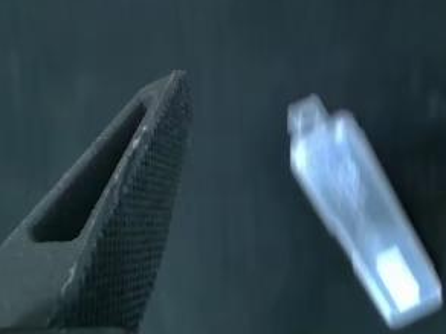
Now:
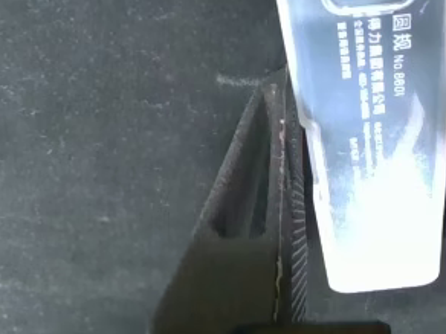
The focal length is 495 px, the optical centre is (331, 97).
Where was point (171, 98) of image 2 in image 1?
[259, 229]
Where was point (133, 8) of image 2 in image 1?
[240, 193]
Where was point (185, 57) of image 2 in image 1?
[263, 209]
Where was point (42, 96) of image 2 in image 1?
[204, 241]
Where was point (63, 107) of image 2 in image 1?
[213, 245]
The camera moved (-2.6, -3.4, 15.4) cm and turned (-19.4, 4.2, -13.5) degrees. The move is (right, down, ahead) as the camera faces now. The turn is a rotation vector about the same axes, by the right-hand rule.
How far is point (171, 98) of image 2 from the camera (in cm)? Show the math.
In image 1: (259, 229)
Lens distortion: small
Without the rotation = (259, 229) rotated by (19.4, -4.2, 13.5) degrees = (215, 36)
Shift in y = 36 - 98 = -62 px
Pixels from centre = 36 - 97 = -61 px
Depth = (focal length * move down - pixels from centre * move ahead) / shift = (495 * (-3.4) - (-61) * 15.4) / (-62) = (-1683 - (-939.4)) / (-62) = -743.6 / (-62) = 12.0 cm
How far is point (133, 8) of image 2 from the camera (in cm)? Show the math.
In image 1: (240, 193)
Lens distortion: small
Without the rotation = (240, 193) rotated by (19.4, -4.2, 13.5) degrees = (202, -3)
Shift in x = 202 - 133 = 69 px
Pixels from centre = 202 - 331 = -129 px
Depth = (focal length * move right - pixels from centre * move ahead) / shift = (495 * (-2.6) - (-129) * 15.4) / 69 = (-1287 - (-1986.6)) / 69 = 699.6 / 69 = 10.1 cm
